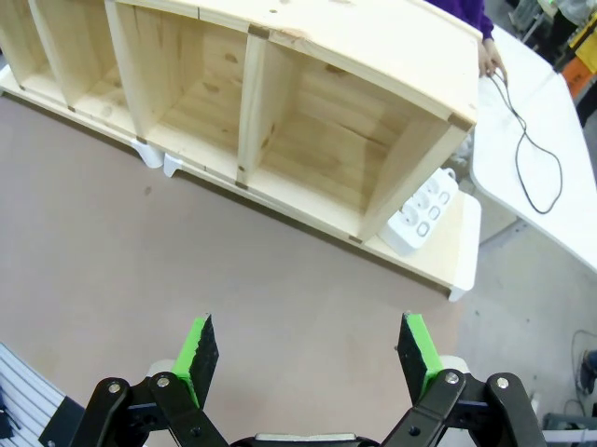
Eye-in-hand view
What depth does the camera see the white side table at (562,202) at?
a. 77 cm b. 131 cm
a
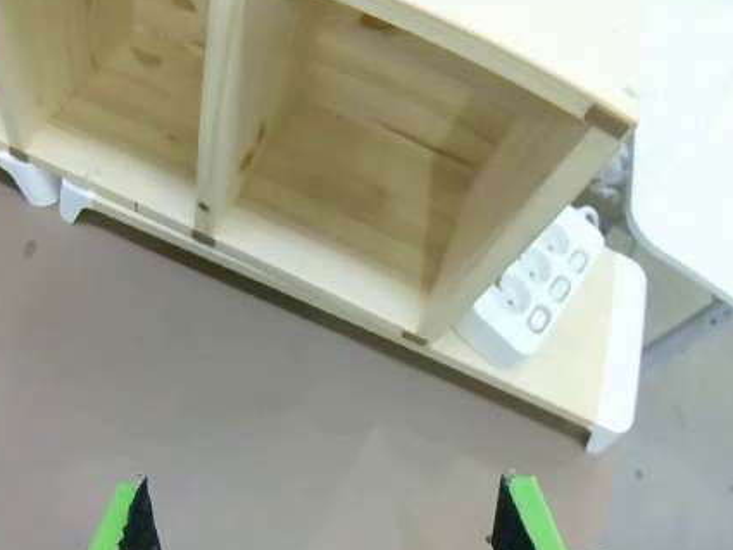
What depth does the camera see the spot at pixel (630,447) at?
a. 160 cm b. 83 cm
a
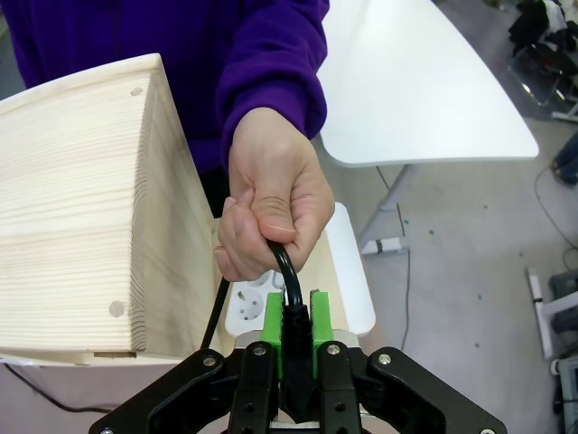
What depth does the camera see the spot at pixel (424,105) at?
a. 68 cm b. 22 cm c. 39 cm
a
